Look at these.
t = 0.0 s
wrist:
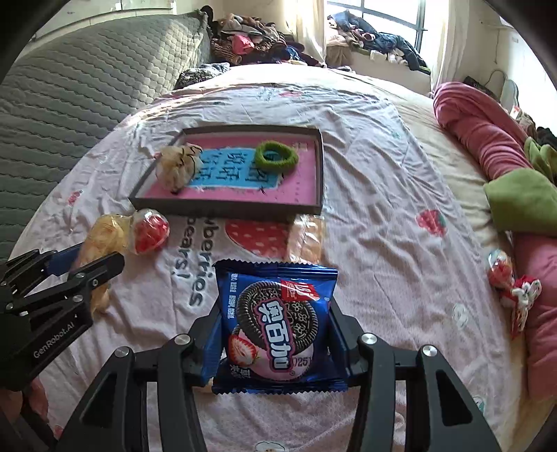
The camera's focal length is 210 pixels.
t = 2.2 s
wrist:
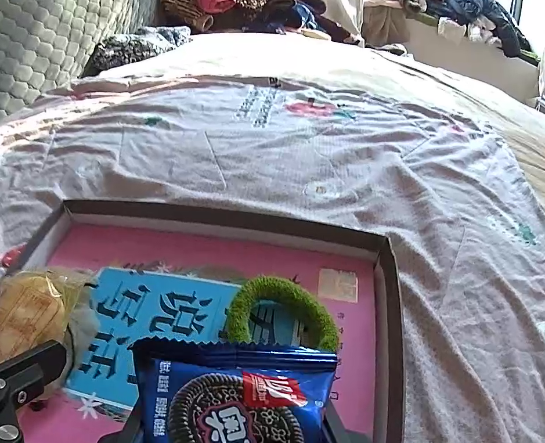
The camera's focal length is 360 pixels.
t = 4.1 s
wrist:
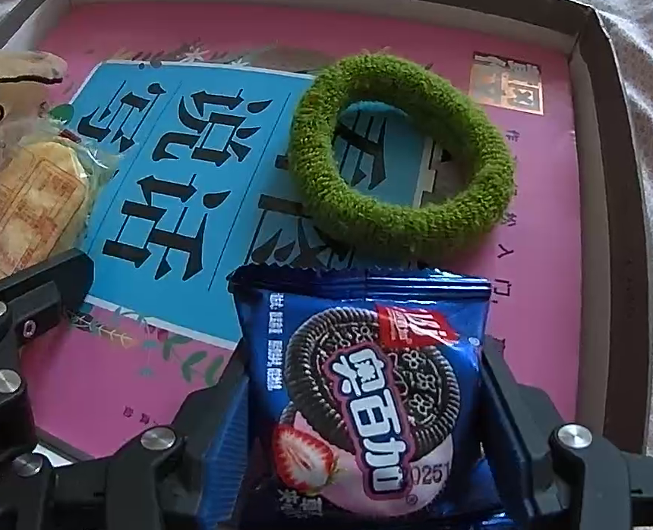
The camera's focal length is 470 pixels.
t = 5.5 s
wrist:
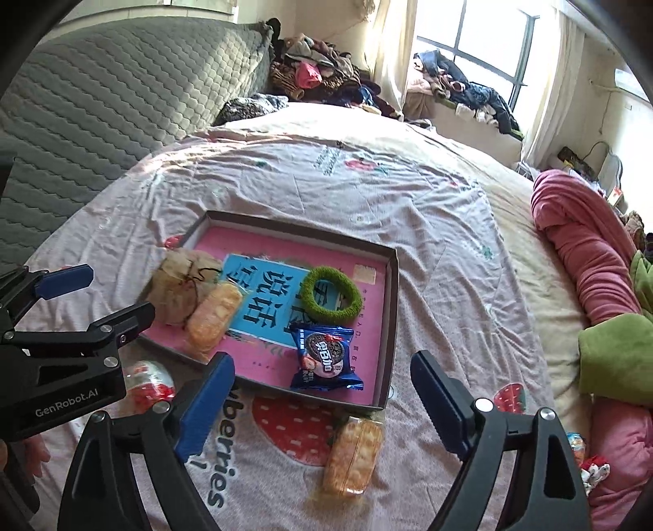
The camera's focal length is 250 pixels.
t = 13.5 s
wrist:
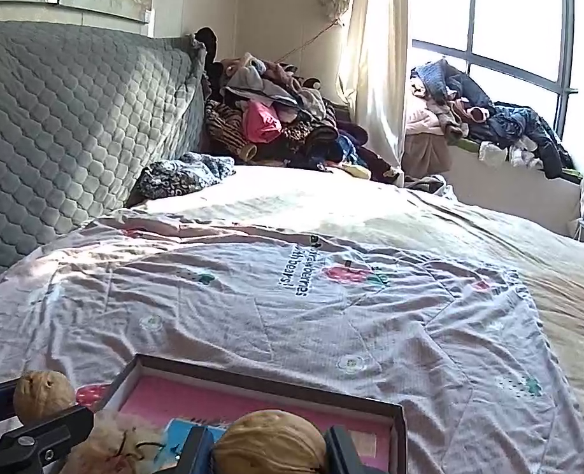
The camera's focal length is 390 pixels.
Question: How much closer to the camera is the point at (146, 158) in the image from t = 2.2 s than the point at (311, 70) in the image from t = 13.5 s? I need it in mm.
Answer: 2008

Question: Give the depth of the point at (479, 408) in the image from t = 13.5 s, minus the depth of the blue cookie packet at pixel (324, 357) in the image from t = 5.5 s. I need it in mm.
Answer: 161

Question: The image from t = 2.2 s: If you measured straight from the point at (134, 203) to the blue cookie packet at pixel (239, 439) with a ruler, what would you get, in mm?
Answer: 270

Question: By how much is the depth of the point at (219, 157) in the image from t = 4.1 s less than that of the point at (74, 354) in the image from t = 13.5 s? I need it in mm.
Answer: 266

